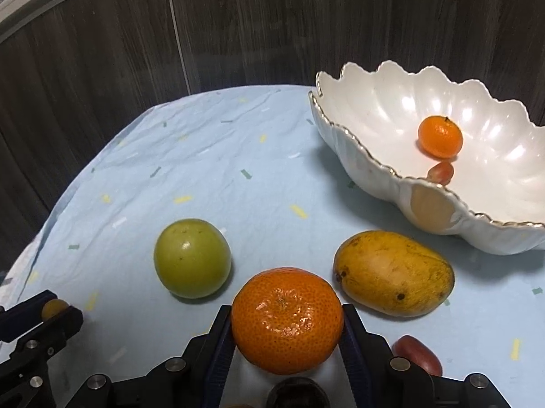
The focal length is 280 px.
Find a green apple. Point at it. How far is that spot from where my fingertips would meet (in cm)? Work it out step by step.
Where the fingertips would meet: pixel (288, 315), depth ≈ 12.9 cm
Green apple: pixel (192, 259), depth ≈ 14.4 cm
Forward = object depth − fingertip depth = 14.4 − 12.9 = 1.5 cm
Right of the fingertips ≈ -5.2 cm
Down from the fingertips ≈ -2.6 cm
Straight-line distance = √(forward² + right² + down²) = √(1.5² + (-5.2)² + (-2.6)²) = 6.0 cm
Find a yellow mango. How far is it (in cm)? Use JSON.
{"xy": [395, 274], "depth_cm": 13.5}
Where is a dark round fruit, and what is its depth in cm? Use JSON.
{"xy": [297, 405], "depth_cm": 10.5}
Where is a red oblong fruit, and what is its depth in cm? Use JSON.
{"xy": [417, 354], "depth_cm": 12.2}
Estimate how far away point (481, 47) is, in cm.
28.5
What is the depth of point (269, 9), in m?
0.37
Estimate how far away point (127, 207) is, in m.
0.22
